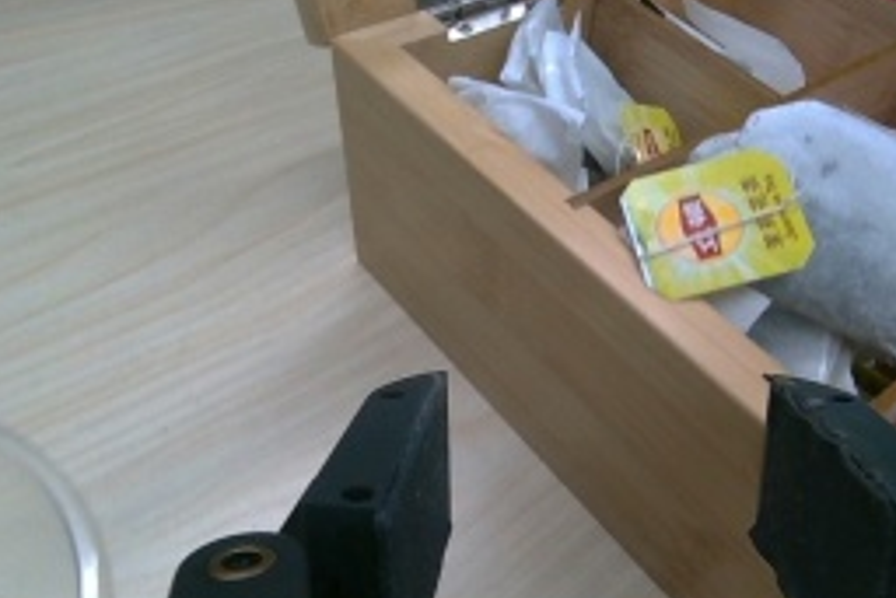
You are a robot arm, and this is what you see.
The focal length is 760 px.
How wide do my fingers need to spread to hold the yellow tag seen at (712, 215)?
approx. 3.2 cm

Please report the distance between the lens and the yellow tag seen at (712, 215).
approx. 14.7 cm

